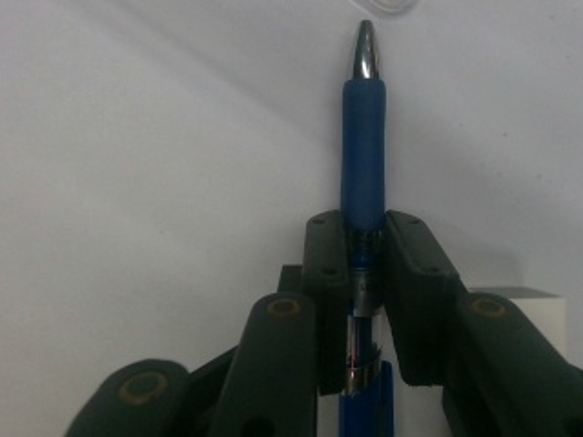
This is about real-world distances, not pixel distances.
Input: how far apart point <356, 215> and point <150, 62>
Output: 70 mm.
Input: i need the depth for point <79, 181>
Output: 109 mm.
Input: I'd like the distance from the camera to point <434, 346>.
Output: 69 mm.
